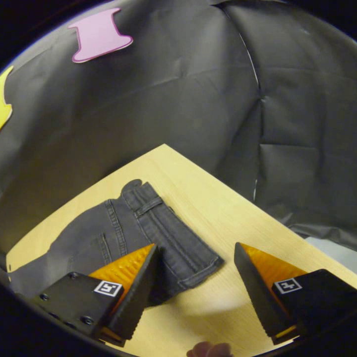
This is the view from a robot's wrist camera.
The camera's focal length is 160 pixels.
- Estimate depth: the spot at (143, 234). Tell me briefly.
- From the lens, the spot at (143, 234) is about 0.202 m away.
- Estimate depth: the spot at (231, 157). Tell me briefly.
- From the lens, the spot at (231, 157) is about 0.581 m away.
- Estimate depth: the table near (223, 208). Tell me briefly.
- From the lens, the table near (223, 208) is about 0.203 m away.
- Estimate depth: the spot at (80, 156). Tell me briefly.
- From the lens, the spot at (80, 156) is about 0.400 m away.
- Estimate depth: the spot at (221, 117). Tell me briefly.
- From the lens, the spot at (221, 117) is about 0.499 m away.
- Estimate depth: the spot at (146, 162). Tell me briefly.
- From the lens, the spot at (146, 162) is about 0.408 m away.
